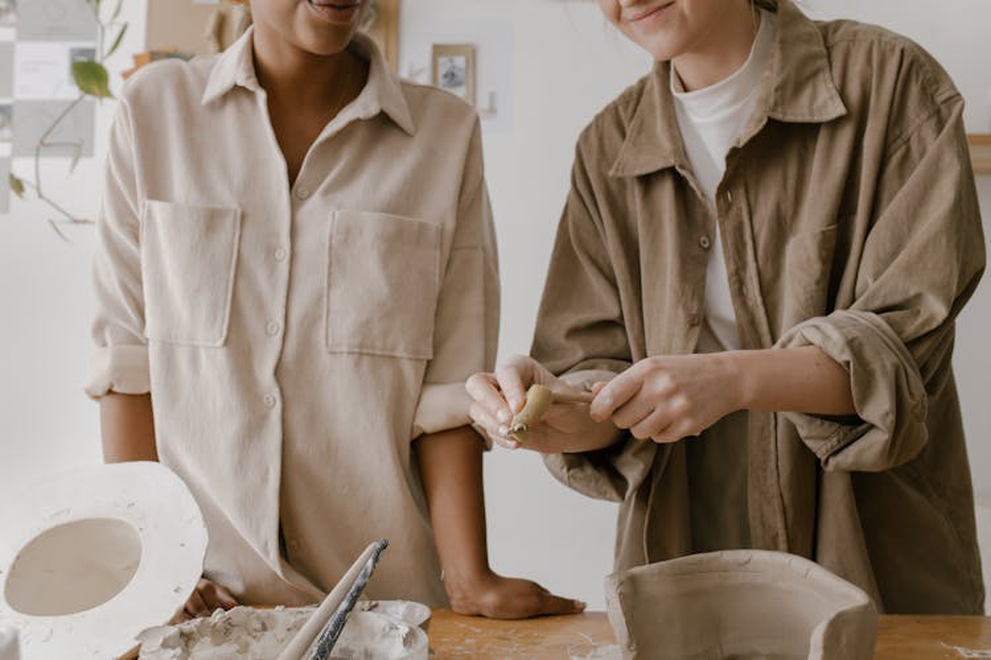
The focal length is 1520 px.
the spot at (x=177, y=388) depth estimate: 5.6 ft
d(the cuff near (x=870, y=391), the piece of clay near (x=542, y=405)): 1.1 ft
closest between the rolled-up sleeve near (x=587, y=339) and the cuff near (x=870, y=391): the cuff
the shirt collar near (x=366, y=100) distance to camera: 5.7 ft
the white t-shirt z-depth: 5.8 ft
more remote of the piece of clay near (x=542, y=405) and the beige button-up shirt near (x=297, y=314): the beige button-up shirt
